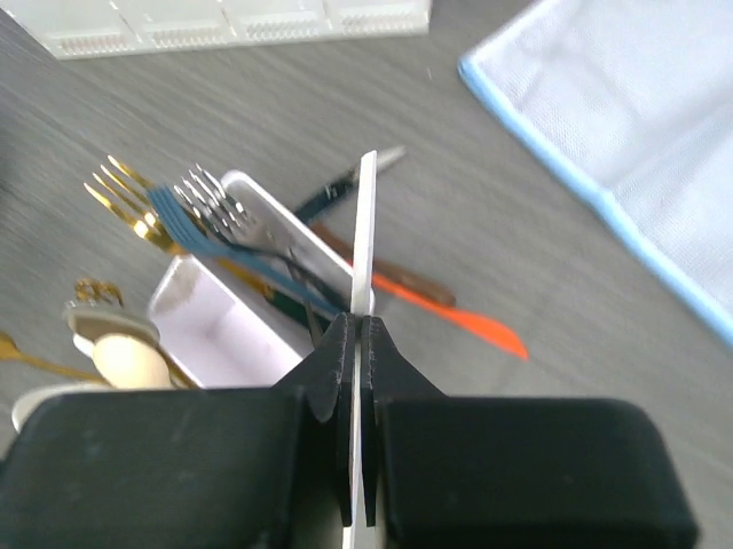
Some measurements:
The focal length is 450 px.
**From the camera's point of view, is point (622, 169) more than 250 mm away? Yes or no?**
yes

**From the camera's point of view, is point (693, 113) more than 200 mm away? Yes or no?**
yes

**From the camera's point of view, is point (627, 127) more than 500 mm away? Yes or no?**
no

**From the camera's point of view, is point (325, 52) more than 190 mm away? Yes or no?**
yes

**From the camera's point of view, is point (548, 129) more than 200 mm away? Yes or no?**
yes

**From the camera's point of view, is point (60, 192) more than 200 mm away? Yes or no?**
yes

